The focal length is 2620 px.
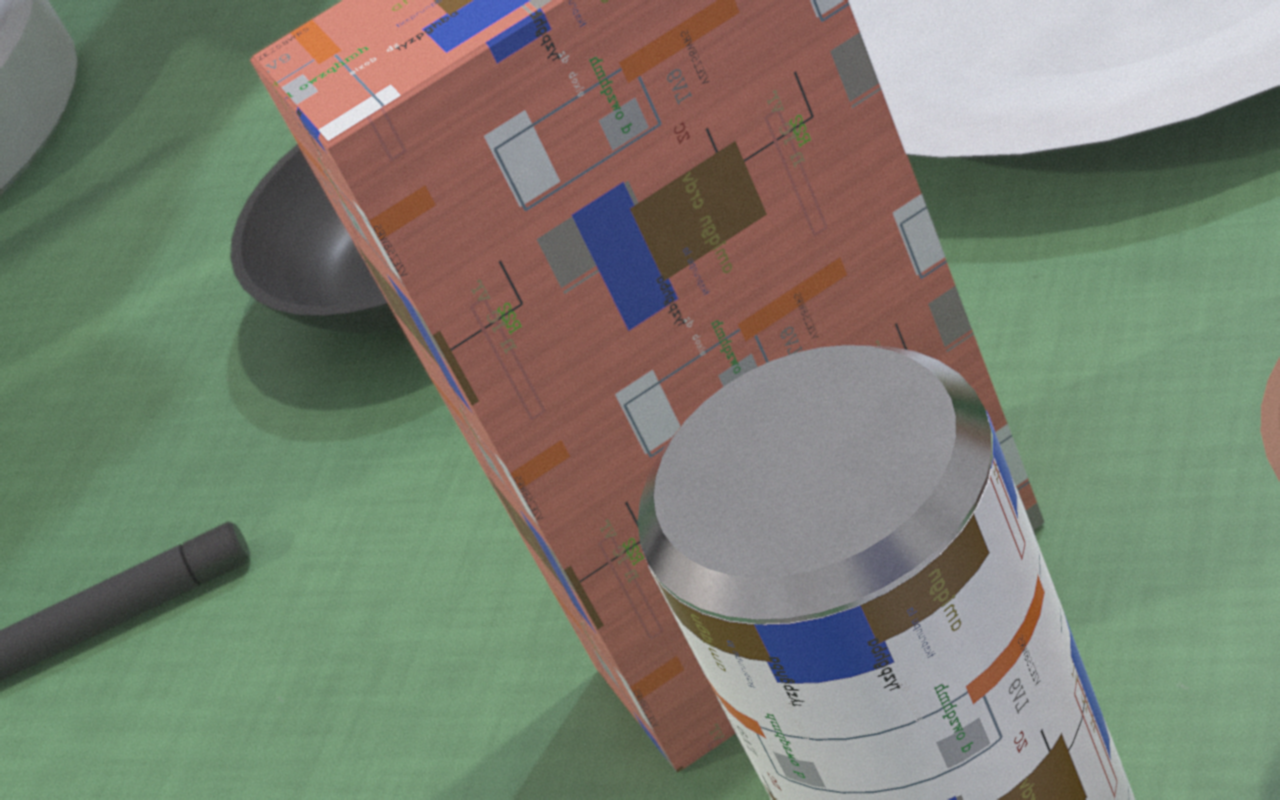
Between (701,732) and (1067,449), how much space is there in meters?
0.099

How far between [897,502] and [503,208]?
0.107 meters

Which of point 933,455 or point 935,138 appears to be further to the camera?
point 935,138

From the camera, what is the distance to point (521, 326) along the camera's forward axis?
45.0 centimetres

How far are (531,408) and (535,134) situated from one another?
2.08 inches

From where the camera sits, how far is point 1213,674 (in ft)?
1.609

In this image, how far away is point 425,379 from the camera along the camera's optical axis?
2.102ft

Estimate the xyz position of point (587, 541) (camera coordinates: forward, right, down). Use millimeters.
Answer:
(480, -10, 26)

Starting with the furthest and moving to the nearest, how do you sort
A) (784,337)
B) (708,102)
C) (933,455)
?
(784,337), (708,102), (933,455)

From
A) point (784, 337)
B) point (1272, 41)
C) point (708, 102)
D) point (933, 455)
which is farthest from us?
point (1272, 41)

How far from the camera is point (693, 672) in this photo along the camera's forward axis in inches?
20.00

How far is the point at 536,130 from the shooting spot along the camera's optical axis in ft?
1.417

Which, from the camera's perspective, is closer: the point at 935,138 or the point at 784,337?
the point at 784,337

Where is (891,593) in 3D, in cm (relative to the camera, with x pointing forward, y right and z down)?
(35.5, 3.4, 2.6)

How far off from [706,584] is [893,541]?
27 millimetres

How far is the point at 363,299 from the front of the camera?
66.7 centimetres

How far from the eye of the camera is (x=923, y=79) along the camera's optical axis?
2.108 ft

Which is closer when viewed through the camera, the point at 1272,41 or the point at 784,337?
the point at 784,337

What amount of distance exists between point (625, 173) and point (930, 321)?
0.255 ft

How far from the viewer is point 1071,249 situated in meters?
0.590

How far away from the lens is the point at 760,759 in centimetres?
39.2

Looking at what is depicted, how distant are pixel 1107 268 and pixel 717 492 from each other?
0.232 metres

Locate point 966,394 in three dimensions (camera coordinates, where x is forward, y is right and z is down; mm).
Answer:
(373, 46, -1)
